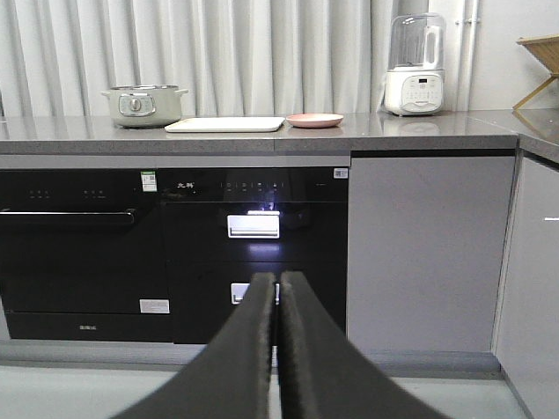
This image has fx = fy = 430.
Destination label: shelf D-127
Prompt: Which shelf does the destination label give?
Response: The destination label gives shelf D-127.

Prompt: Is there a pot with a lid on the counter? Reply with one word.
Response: Yes

Prompt: Estimate the camera's range to point x=43, y=111. Tell me briefly.
Response: I'd estimate 1.98 m.

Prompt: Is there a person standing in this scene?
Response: No, nobody is visible.

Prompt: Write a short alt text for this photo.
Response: A simulated-looking kitchen counter holds cookware and an appliance above dark and grey cabinet fronts.

